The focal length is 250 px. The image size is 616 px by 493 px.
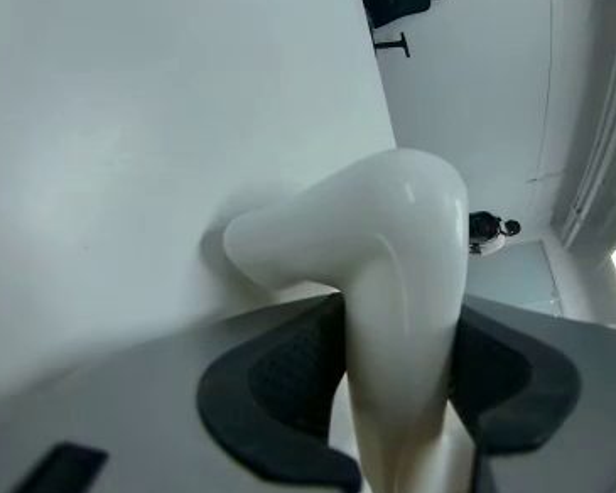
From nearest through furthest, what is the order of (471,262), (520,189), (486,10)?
(486,10), (520,189), (471,262)

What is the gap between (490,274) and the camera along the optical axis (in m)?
3.652

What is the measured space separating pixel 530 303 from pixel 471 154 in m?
2.641

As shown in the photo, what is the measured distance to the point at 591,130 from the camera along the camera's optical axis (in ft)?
5.193

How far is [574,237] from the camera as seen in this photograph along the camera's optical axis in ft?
8.471

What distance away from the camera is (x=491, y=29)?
1.241 metres

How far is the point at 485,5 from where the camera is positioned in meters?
1.099

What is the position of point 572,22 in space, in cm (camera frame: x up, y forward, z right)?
(184.2, 81.9, 220.0)

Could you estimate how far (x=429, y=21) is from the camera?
140.7cm

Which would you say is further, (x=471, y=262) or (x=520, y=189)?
(x=471, y=262)

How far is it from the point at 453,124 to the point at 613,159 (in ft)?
7.516

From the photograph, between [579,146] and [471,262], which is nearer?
[579,146]

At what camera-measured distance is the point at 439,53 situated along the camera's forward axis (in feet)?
5.308

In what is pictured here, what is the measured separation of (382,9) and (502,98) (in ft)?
5.115

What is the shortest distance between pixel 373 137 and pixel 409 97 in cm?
247.1

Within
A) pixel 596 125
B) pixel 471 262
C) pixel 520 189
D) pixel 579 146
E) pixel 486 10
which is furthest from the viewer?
pixel 471 262

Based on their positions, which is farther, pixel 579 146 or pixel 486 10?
pixel 579 146

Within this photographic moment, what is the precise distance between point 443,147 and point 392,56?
1295 mm

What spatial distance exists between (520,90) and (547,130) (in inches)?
29.10

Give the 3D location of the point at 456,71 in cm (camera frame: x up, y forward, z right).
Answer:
(161.6, 171.2, 133.4)

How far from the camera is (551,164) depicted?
87.10 inches

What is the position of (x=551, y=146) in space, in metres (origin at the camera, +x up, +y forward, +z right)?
(1.075, 1.983, 2.900)

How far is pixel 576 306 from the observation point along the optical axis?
2.594 metres
